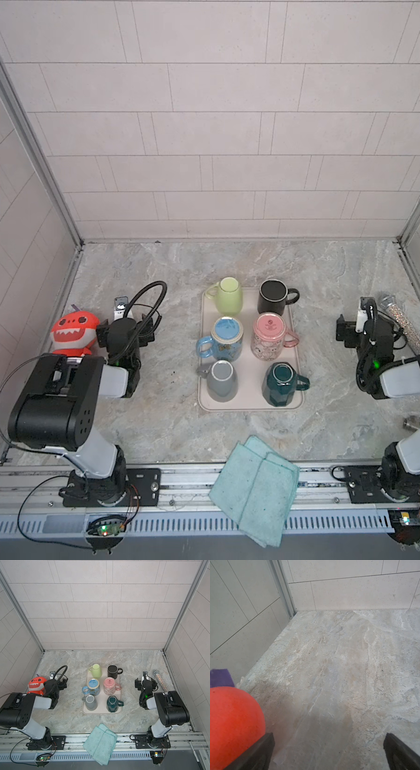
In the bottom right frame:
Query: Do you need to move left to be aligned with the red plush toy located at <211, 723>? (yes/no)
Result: Yes
